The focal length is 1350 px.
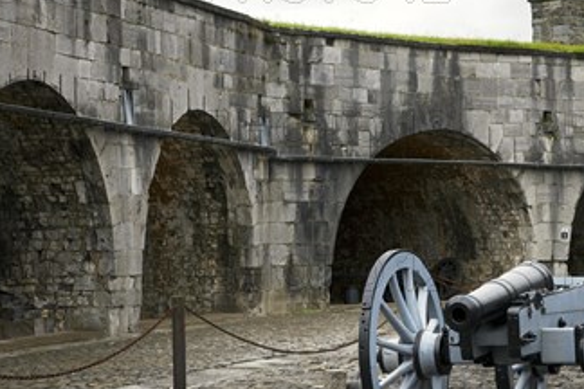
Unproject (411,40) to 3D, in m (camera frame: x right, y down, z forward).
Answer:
(1.82, -2.35, 20.41)

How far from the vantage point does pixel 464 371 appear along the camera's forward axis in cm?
1117

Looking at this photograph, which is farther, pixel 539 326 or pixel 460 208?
pixel 460 208

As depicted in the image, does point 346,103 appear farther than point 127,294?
Yes

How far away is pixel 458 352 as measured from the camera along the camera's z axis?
22.9 feet

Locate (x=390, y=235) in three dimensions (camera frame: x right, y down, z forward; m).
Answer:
(1.72, 0.71, 23.53)

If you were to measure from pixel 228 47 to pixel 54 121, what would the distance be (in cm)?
389

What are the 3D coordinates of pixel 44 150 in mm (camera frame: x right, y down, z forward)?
(-2718, -487, 15003)

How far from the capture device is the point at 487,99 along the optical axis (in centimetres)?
2094

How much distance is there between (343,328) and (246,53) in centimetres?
447

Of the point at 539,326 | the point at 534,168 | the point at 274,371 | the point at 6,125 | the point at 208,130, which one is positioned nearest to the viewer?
the point at 539,326

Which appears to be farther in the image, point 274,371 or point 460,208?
point 460,208

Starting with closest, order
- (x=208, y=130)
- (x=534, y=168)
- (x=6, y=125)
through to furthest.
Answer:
(x=6, y=125)
(x=208, y=130)
(x=534, y=168)

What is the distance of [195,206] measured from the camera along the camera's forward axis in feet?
60.8

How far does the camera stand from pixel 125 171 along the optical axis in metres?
15.5

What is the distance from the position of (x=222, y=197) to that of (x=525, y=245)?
5416 millimetres

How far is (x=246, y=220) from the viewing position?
18.4 meters

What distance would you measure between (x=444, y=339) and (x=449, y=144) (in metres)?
14.5

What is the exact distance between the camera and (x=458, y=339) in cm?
695

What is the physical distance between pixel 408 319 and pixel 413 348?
0.16 meters

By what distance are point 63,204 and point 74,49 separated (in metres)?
1.81

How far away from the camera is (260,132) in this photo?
18.8 meters

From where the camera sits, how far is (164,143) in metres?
17.6
